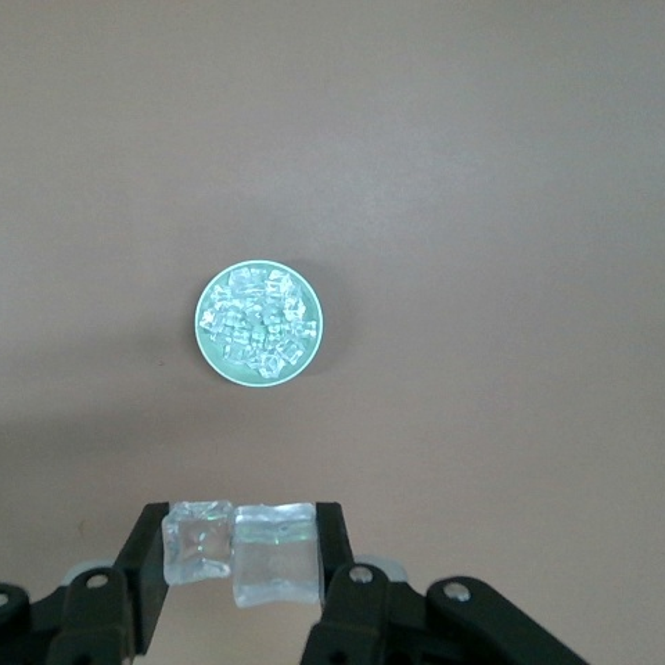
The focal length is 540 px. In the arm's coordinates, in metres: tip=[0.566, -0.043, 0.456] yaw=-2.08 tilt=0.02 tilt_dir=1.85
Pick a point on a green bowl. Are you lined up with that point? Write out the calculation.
Green bowl: pixel (241, 374)
Spot straight below the gripper: (242, 529)
Gap right in the picture: about -0.031 m
Gap up in the picture: about -0.038 m (measured parallel to the ground, though from here the point appears above the landing spot)
Picture right, in the arm's axes = (cos(yaw), sin(yaw)) = (cos(-2.08), sin(-2.08)) = (-0.487, -0.873)
Picture up, in the arm's axes = (-sin(yaw), cos(yaw)) = (0.873, -0.487)
Move = gap right * picture right + gap up * picture up = -0.031 * (-0.487, -0.873) + (-0.038) * (0.873, -0.487) = (-0.018, 0.046) m
New position = tip + move = (0.566, -0.043) + (-0.018, 0.046) = (0.548, 0.003) m
Length of the move = sqrt((-0.018)^2 + 0.046^2) = 0.049 m
Lined up (within 0.02 m)? 0.049 >= 0.02, so no
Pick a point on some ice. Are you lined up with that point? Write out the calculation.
Ice: pixel (276, 564)
Spot straight below the gripper: (242, 529)
Gap right in the picture: about 0.011 m
Gap up in the picture: about 0.003 m
Picture right, in the arm's axes = (cos(yaw), sin(yaw)) = (cos(-2.08), sin(-2.08)) = (-0.487, -0.873)
Picture up, in the arm's axes = (-sin(yaw), cos(yaw)) = (0.873, -0.487)
Move = gap right * picture right + gap up * picture up = 0.011 * (-0.487, -0.873) + 0.003 * (0.873, -0.487) = (-0.003, -0.011) m
New position = tip + move = (0.566, -0.043) + (-0.003, -0.011) = (0.563, -0.054) m
Length of the move = sqrt((-0.003)^2 + (-0.011)^2) = 0.011 m
Lined up (within 0.02 m)? 0.011 < 0.02, so yes
